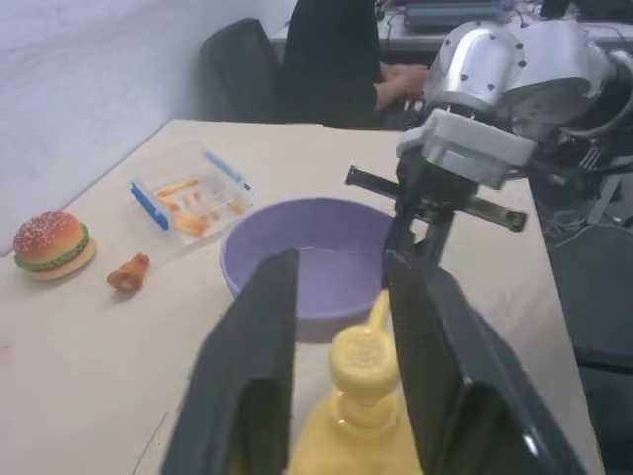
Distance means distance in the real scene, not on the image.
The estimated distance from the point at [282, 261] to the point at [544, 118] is eleven inches.
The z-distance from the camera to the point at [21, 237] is nineteen inches.
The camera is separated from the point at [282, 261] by three inches.
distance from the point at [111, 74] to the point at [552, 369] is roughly thirty-three inches
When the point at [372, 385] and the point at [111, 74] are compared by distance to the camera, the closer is the point at [372, 385].
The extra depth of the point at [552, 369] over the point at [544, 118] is three inches.
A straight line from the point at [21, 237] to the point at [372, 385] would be twenty inches long.
